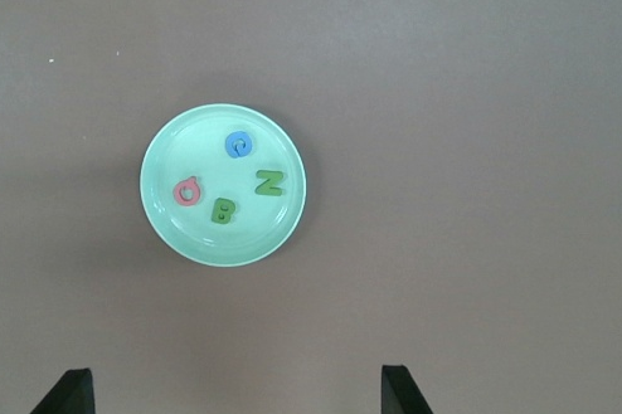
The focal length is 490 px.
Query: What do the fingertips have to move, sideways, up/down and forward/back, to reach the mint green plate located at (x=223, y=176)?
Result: 4 cm to the left, 4 cm up and 44 cm forward to get there.
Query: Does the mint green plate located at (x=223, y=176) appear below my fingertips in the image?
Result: No.
